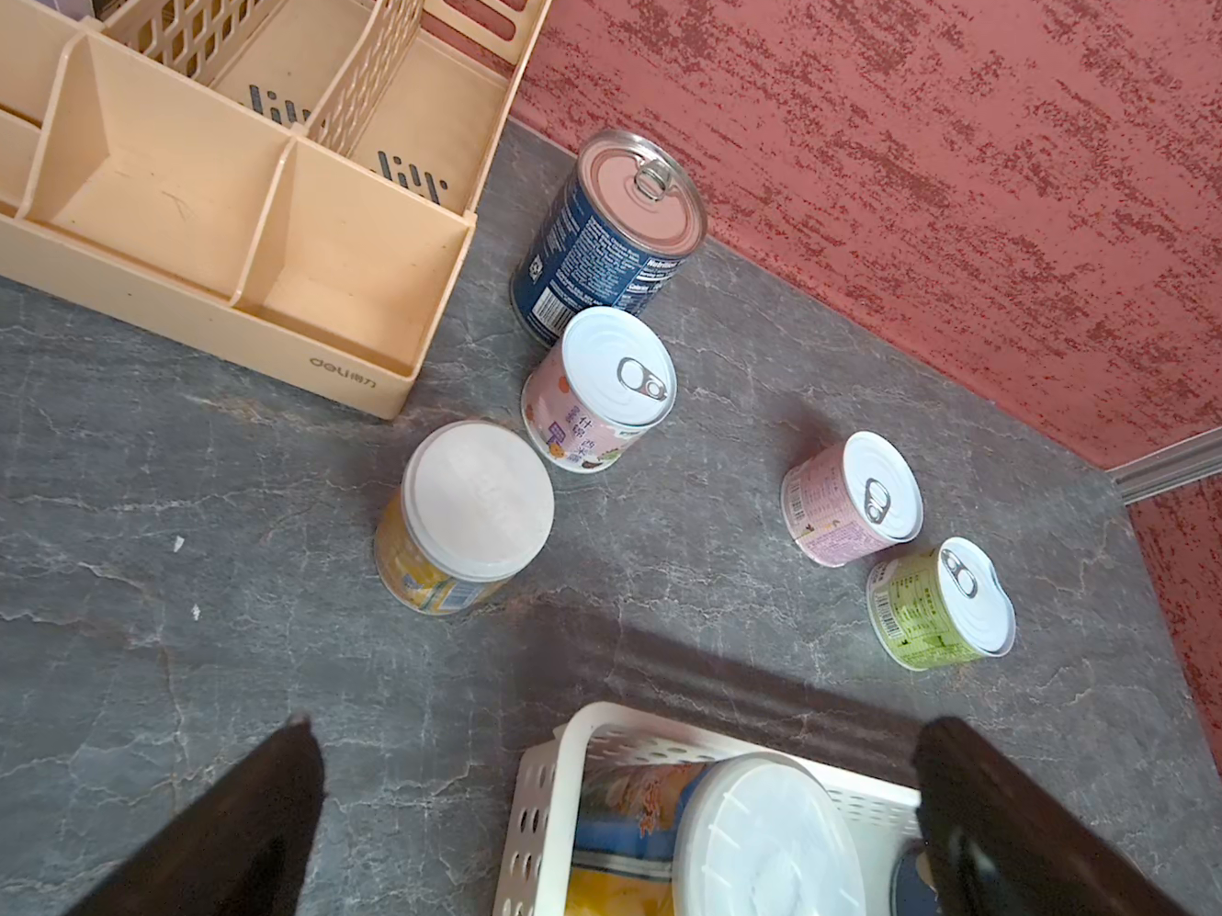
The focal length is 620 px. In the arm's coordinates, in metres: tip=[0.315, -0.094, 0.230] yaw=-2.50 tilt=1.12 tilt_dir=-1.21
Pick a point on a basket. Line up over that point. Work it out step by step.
Basket: at (609, 736)
Spot straight below the gripper: (353, 801)
Gap right in the picture ~ 0.079 m
Gap up in the picture ~ 0.020 m
Picture right, in the arm's axes = (cos(yaw), sin(yaw)) = (cos(-2.50), sin(-2.50)) = (-0.801, -0.598)
Picture up, in the arm's axes = (-sin(yaw), cos(yaw)) = (0.598, -0.801)
Move = gap right * picture right + gap up * picture up = 0.079 * (-0.801, -0.598) + 0.020 * (0.598, -0.801) = (-0.051, -0.063) m
Target = tip + move = (0.315, -0.094) + (-0.051, -0.063) = (0.264, -0.157) m
Length of the move = sqrt((-0.051)**2 + (-0.063)**2) = 0.081 m
Lined up to begin with (within 0.02 m)? 0.081 >= 0.02, so no
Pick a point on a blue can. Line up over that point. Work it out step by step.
Blue can: at (621, 231)
Spot straight below the gripper: (353, 801)
Gap right in the picture ~ 0.065 m
Gap up in the picture ~ 0.245 m
Picture right, in the arm's axes = (cos(yaw), sin(yaw)) = (cos(-2.50), sin(-2.50)) = (-0.801, -0.598)
Picture up, in the arm's axes = (-sin(yaw), cos(yaw)) = (0.598, -0.801)
Move = gap right * picture right + gap up * picture up = 0.065 * (-0.801, -0.598) + 0.245 * (0.598, -0.801) = (0.094, -0.235) m
Target = tip + move = (0.315, -0.094) + (0.094, -0.235) = (0.409, -0.329) m
Length of the move = sqrt(0.094**2 + (-0.235)**2) = 0.253 m
Lined up to begin with (within 0.02 m)? 0.253 >= 0.02, so no
